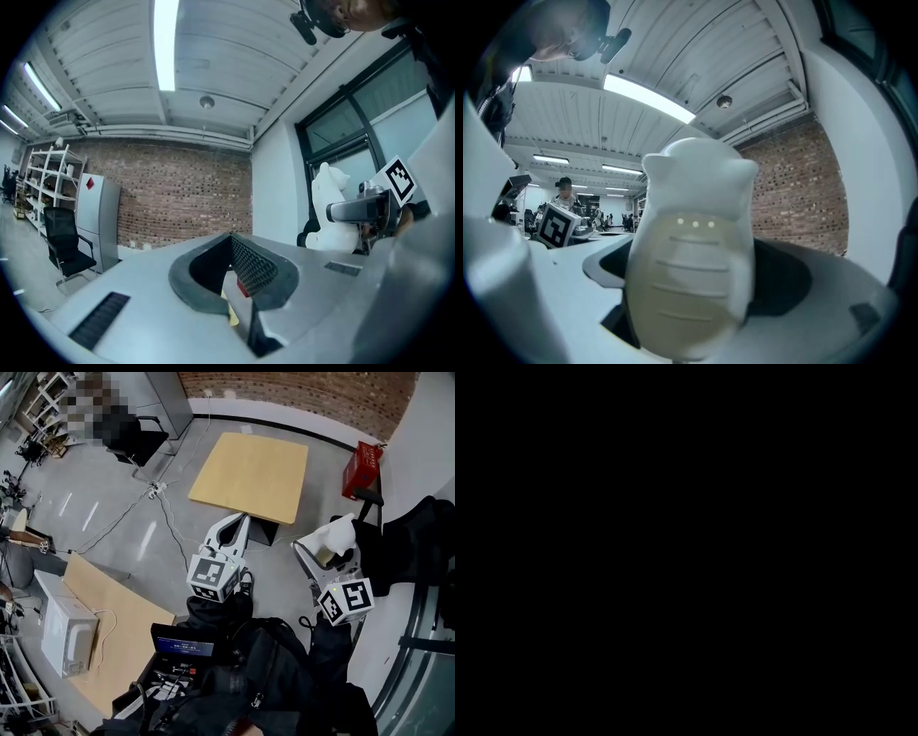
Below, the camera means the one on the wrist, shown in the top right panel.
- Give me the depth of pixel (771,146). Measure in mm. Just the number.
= 1521
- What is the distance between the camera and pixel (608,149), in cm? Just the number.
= 218.9
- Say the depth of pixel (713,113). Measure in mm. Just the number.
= 1632
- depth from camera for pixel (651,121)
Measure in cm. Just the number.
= 167.0
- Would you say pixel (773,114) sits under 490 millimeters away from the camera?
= nope
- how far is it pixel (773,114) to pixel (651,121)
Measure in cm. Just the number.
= 195.3
